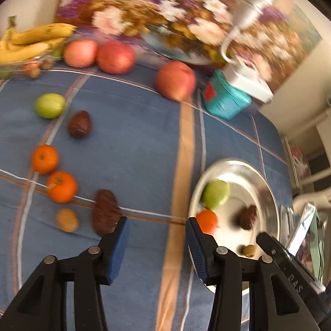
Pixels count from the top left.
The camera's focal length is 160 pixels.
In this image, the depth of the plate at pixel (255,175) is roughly 0.27 m.
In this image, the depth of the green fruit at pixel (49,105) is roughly 0.16 m.
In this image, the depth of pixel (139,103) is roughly 0.25 m.
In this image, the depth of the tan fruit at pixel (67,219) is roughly 0.13 m.
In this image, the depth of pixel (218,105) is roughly 0.29 m.
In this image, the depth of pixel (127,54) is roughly 0.23 m.
